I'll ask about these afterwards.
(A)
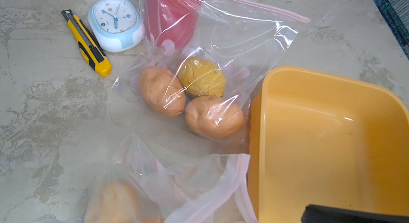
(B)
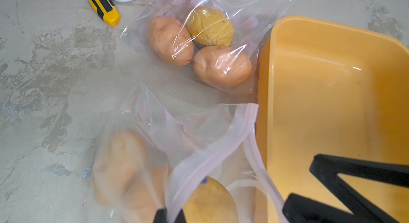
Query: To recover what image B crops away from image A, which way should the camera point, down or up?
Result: up
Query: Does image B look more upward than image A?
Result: no
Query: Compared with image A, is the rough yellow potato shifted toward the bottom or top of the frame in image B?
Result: top
